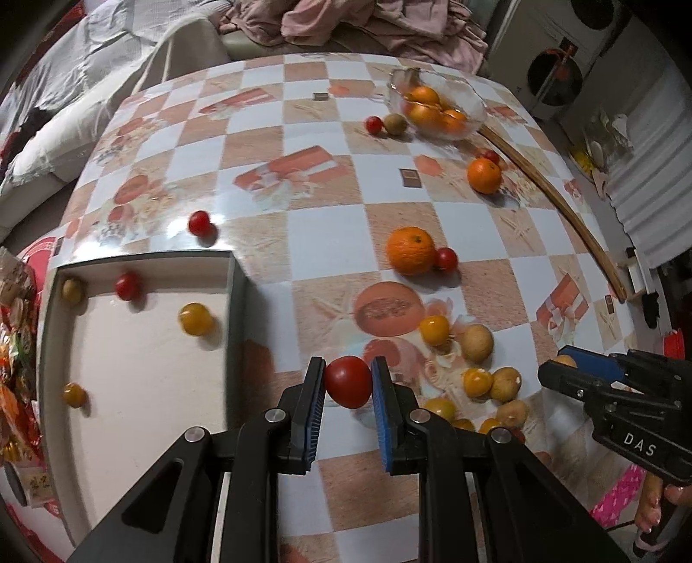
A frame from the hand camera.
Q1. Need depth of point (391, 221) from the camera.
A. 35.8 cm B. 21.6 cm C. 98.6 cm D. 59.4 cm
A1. B

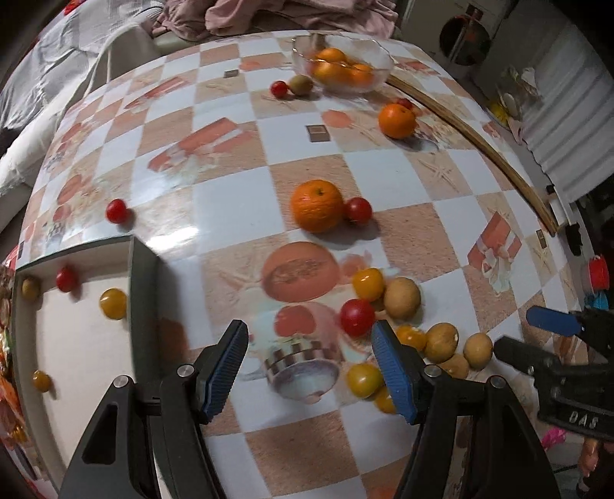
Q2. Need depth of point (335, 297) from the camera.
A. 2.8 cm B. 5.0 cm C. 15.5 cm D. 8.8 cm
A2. C

